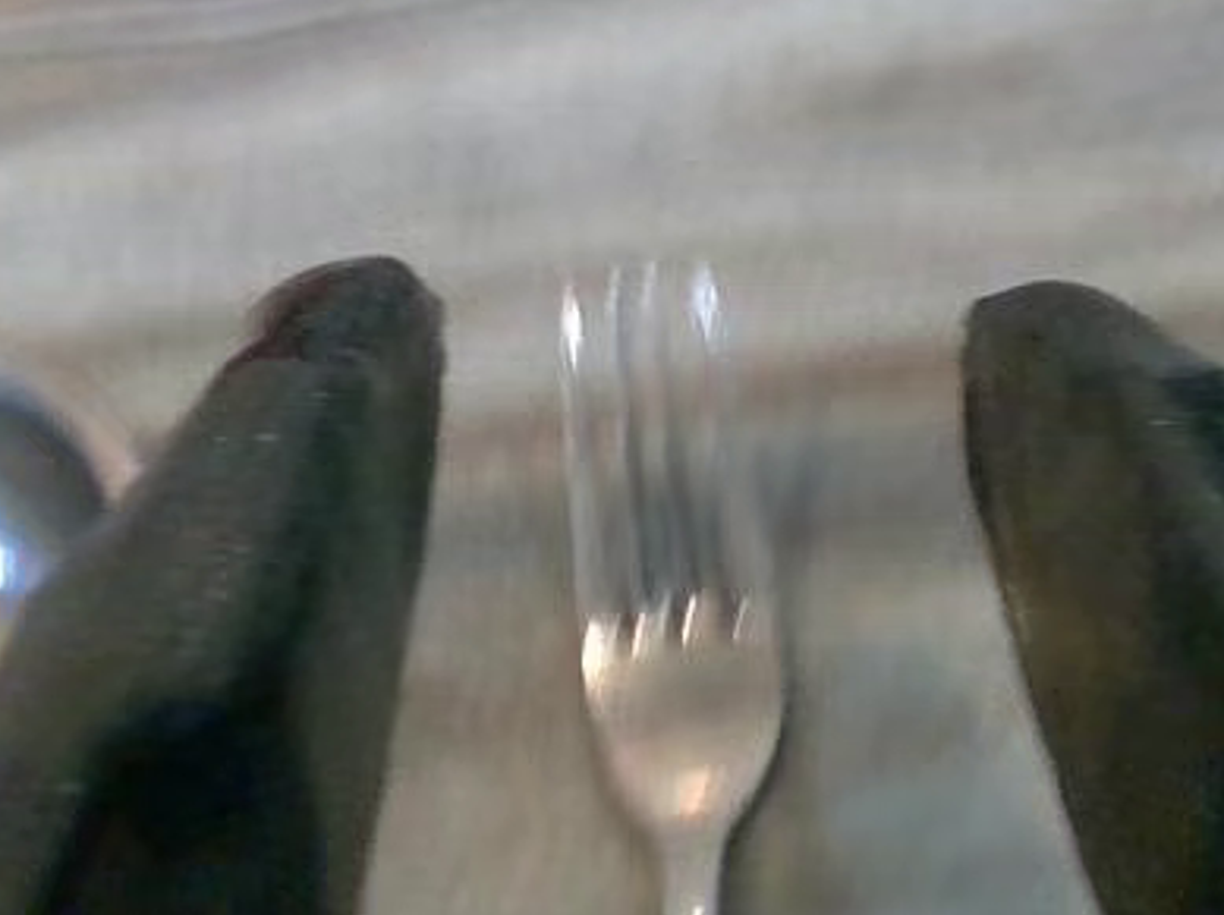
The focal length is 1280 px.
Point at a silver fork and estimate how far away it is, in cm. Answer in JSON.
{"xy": [681, 671], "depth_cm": 14.9}
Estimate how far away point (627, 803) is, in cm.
13.7
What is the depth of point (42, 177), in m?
0.285
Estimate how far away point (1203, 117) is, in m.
0.209
